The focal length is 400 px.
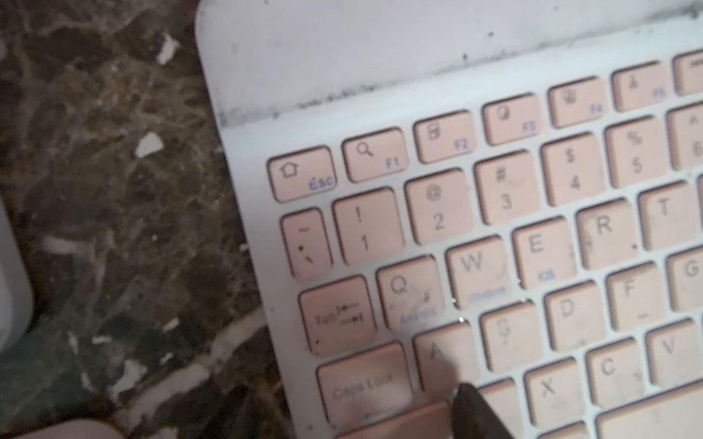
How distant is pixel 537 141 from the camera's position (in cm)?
9.3

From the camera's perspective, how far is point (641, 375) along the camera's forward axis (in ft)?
0.346

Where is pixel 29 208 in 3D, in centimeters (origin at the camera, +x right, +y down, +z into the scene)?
(-7.1, -0.3, 8.9)

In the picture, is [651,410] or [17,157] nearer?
[17,157]

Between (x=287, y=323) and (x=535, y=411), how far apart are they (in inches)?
2.53

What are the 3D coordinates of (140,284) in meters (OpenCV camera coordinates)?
(-0.048, 0.014, 0.094)

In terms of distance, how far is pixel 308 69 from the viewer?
8.7 centimetres

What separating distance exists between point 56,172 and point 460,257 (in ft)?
0.302

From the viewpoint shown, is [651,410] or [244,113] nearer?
[244,113]

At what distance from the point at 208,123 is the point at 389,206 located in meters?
0.045

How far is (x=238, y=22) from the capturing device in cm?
8.5

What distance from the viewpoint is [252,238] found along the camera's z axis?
0.091 metres

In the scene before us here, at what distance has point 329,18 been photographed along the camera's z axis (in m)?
0.086

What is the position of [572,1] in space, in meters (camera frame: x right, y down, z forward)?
(0.052, -0.048, 0.090)

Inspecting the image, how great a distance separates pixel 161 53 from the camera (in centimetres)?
8.6

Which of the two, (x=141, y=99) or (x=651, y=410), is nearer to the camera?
(x=141, y=99)

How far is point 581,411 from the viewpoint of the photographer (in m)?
0.105

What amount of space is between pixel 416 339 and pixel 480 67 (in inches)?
2.40

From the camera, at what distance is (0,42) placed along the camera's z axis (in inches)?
3.22

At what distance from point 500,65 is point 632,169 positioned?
0.133 ft
